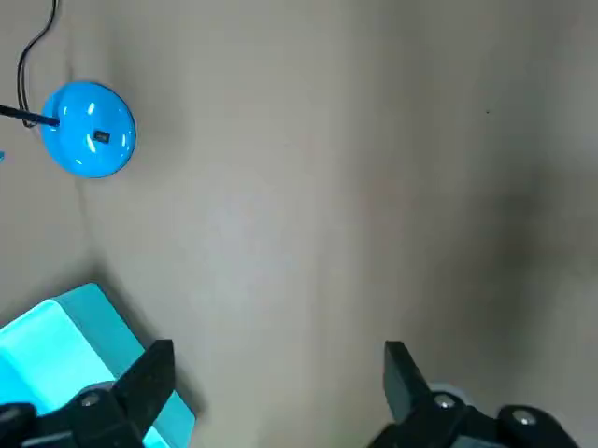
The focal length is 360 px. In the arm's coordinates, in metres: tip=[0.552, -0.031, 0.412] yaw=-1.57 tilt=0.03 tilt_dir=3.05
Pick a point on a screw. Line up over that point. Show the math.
Screw: at (521, 415)
Going straight down, the gripper lands at: (300, 218)
Gap right in the picture ≈ 0.065 m
Gap up in the picture ≈ 0.015 m (measured parallel to the ground, though from here the point appears below the landing spot)
Picture right, in the arm's axes = (cos(yaw), sin(yaw)) = (cos(-1.57), sin(-1.57)) = (0.001, -1.000)
Picture up, in the arm's axes = (-sin(yaw), cos(yaw)) = (1.000, 0.001)
Move = gap right × picture right + gap up × picture up = 0.065 × (0.001, -1.000) + 0.015 × (1.000, 0.001) = (0.015, -0.065) m
Goal = tip + move = (0.552, -0.031) + (0.015, -0.065) = (0.567, -0.096) m
Length of the move = √(0.015² + (-0.065)²) = 0.067 m
Already lined up (within 0.02 m)? 0.067 ≥ 0.02, so no
